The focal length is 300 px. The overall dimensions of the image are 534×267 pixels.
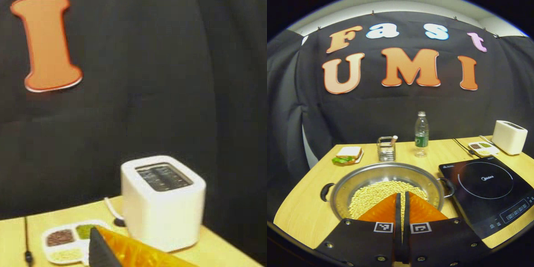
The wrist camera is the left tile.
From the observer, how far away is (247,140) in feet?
3.078

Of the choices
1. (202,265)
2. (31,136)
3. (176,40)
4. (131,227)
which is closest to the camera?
(202,265)

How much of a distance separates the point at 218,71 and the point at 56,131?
1.957 feet

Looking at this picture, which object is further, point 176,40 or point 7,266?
point 176,40

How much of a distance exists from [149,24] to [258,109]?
465 millimetres

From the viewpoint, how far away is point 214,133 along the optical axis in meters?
1.020

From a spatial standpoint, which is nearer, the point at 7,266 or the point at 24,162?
the point at 7,266

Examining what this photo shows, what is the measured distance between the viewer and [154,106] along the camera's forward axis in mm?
919

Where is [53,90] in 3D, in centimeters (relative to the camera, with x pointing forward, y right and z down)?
(79.3, -22.3, -13.6)

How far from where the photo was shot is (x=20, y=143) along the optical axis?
2.559 ft

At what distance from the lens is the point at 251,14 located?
813 mm

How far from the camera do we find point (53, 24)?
0.762m

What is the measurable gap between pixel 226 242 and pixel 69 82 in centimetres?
63.0

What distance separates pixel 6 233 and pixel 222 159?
755mm

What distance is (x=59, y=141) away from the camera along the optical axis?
2.705ft

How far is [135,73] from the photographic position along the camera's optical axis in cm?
87.9

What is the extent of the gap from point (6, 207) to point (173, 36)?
80.5cm

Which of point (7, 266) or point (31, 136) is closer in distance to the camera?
point (7, 266)

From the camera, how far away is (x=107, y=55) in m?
0.838

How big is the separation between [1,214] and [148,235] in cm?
50.8

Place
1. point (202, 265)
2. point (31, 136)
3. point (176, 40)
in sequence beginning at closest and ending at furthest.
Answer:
point (202, 265)
point (31, 136)
point (176, 40)

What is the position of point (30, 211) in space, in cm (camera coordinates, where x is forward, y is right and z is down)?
(83.2, -29.9, 27.8)

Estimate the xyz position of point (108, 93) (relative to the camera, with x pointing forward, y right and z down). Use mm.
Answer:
(858, -71, -132)
